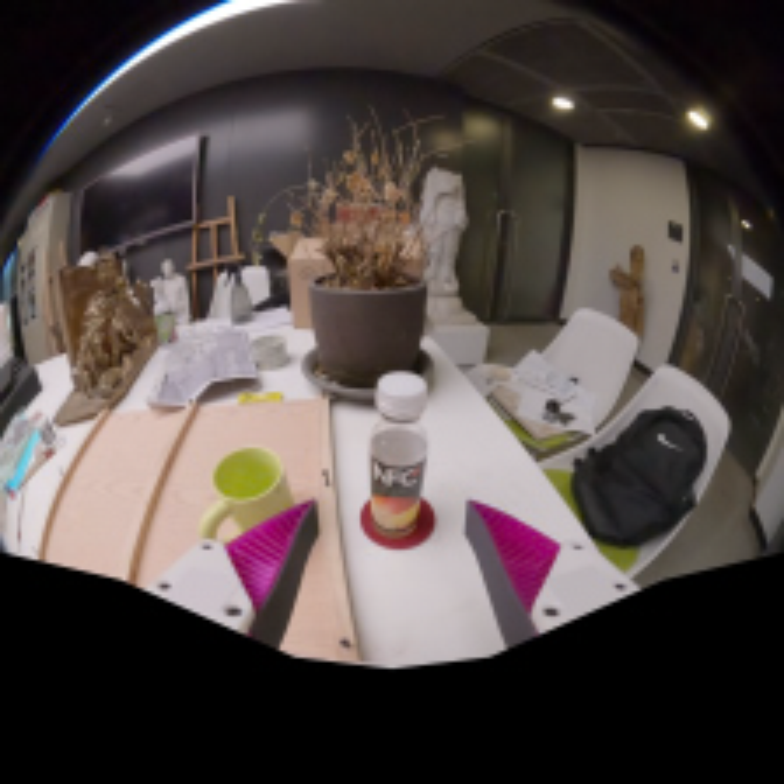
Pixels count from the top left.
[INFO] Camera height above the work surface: 12.3 inches
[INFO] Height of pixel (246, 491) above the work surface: 1.6 inches
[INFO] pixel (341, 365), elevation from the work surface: 2.3 inches
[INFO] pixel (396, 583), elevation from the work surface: 0.0 inches
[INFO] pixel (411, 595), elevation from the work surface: 0.0 inches
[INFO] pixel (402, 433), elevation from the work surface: 6.0 inches
